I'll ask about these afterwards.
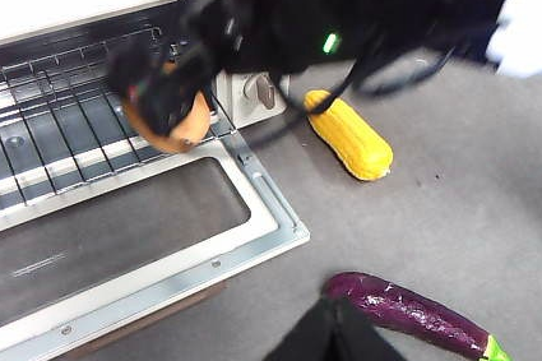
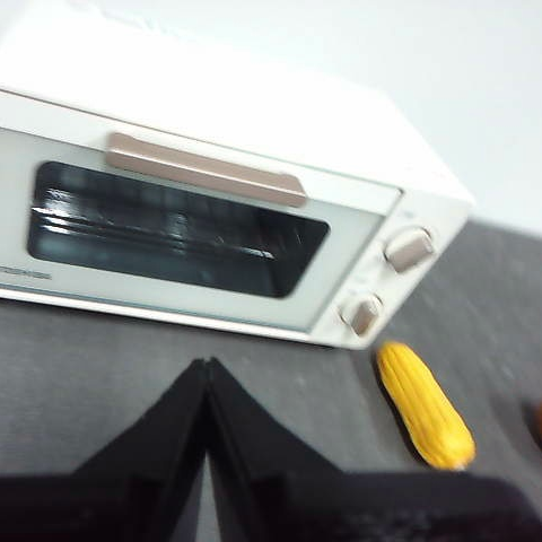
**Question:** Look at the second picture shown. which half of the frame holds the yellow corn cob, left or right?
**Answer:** Right

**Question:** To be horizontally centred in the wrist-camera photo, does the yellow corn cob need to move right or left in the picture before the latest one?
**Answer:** Left

